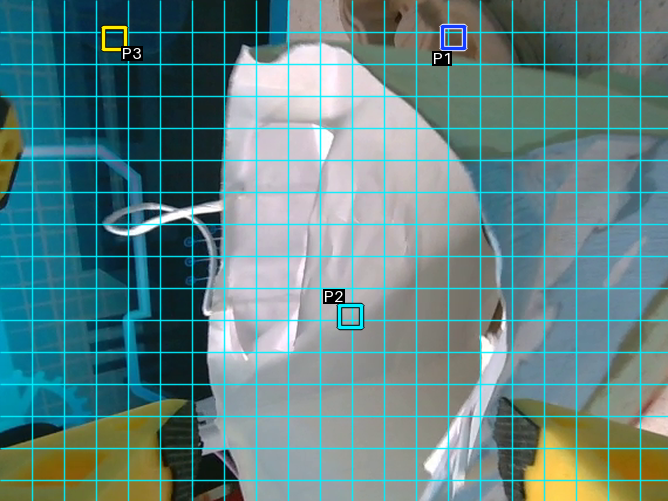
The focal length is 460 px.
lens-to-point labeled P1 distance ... 33 centimeters
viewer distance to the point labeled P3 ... 62 centimeters
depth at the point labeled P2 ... 28 centimeters
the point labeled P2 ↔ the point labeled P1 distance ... 21 centimeters
